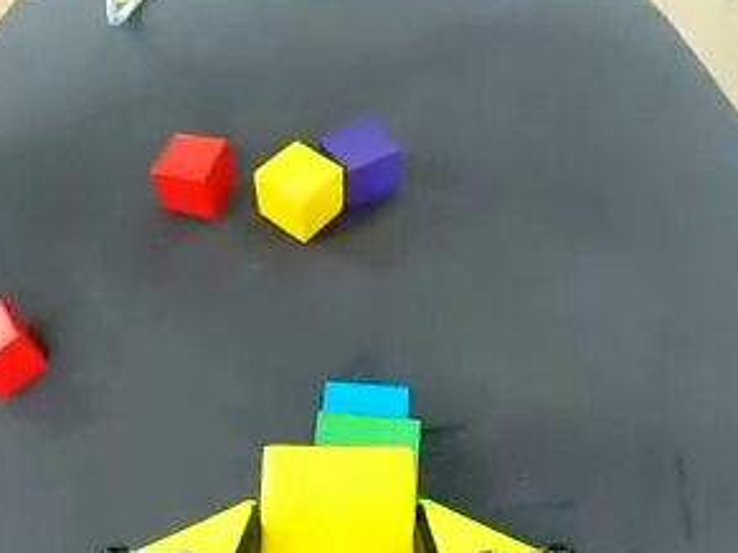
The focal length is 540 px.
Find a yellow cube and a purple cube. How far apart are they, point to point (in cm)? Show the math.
Yellow cube: at (297, 181), depth ≈ 23.8 cm
Purple cube: at (371, 156), depth ≈ 24.9 cm
Offset in the image plane ≈ 3.7 cm
Depth offset = 24.9 - 23.8 = 1.1 cm
Distance = √(offset in the image plane² + depth offset²) = √(3.7² + 1.1²) = 3.9 cm
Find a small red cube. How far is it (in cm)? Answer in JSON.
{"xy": [3, 358], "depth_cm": 19.6}
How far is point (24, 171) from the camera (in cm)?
28.2
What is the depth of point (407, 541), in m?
0.105
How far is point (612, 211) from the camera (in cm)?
27.7
